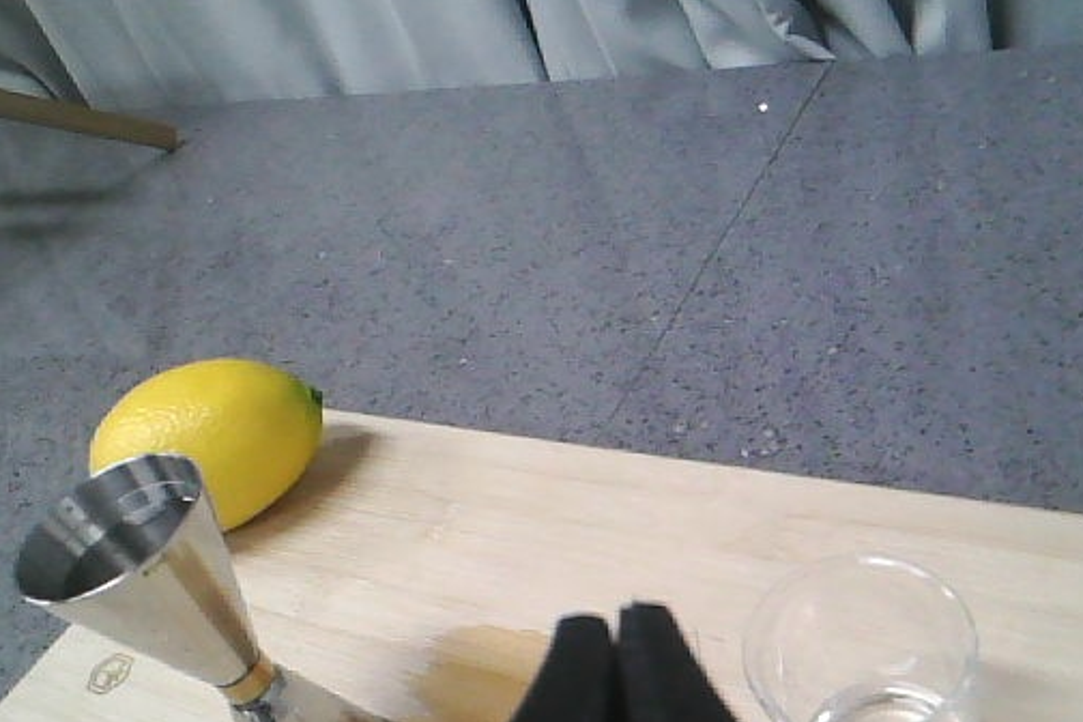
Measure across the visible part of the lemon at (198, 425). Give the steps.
Real span ≈ 7.0 cm
Edges: (126, 393), (301, 470)
Span in the image = sqrt((301 - 126)^2 + (470 - 393)^2) = 191 px
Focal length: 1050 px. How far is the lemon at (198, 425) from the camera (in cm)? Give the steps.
Distance from the camera = focal length * real span / span in the image = 1050 * 7.0 / 191 = 38.5 cm
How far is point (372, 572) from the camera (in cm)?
38.1
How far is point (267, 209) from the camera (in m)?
0.689
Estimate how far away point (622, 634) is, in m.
0.105
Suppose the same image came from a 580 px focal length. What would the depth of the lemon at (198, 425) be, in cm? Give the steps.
Distance from the camera = focal length * real span / span in the image = 580 * 7.0 / 191 = 21.3 cm
